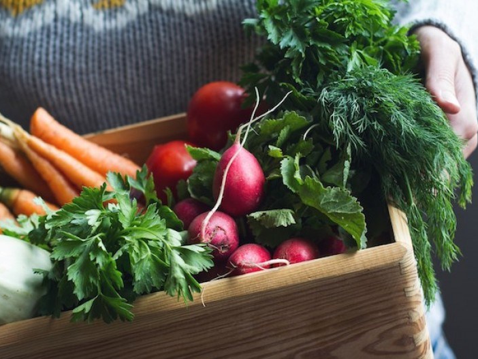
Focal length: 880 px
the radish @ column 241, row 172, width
roughly 4.4 centimeters
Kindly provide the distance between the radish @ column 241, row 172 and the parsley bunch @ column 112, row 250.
approx 13.4 centimeters
